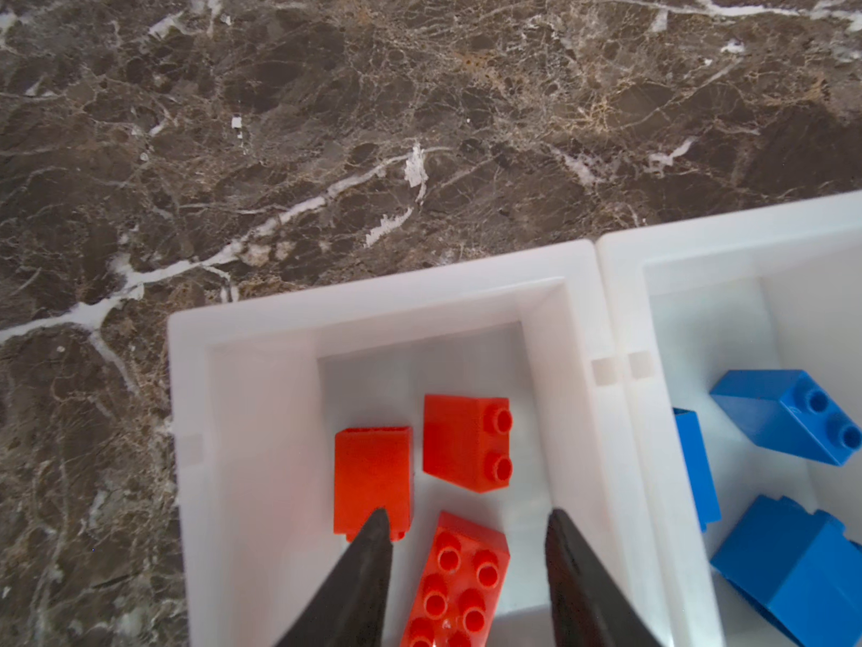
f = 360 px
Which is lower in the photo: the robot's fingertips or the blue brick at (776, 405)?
the robot's fingertips
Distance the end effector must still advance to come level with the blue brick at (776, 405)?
approx. 1.9 in
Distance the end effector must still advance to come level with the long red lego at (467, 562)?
approx. 1.1 in
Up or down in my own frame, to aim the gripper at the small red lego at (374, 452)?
down
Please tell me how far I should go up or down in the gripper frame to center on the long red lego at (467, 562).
down 2.3 in
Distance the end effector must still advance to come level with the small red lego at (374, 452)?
approx. 2.1 in
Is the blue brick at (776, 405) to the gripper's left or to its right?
right
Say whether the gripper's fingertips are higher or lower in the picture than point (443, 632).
higher
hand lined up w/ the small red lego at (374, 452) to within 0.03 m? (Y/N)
N
